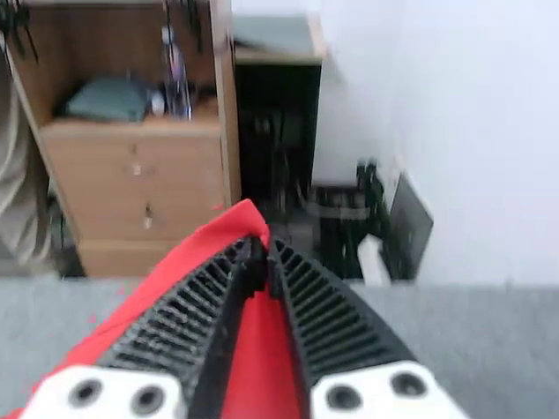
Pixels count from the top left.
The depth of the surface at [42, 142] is 1080 mm.
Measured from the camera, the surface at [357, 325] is 94 mm away.
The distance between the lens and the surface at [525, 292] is 481 mm.
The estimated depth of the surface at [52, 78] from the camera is 1073 mm.
